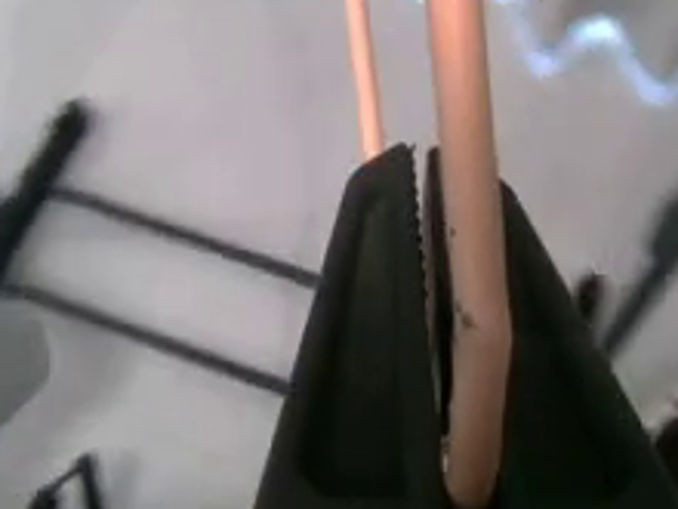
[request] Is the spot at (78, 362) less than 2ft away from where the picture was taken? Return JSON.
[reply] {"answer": false}
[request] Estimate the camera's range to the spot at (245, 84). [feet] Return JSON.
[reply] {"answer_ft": 4.5}
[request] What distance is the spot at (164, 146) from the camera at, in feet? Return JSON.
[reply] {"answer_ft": 4.4}
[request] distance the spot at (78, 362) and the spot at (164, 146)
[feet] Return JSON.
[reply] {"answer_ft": 1.0}
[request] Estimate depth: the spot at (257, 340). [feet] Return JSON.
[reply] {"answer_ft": 4.0}
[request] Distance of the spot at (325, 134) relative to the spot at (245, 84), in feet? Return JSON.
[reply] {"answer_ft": 0.5}
